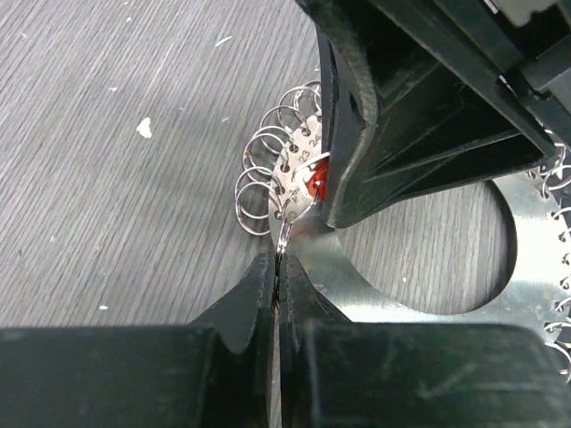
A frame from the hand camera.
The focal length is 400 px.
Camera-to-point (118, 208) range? Approximately 17.2 centimeters
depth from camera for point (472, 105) Approximately 10.9 centimeters
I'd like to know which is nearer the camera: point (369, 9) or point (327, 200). Point (369, 9)
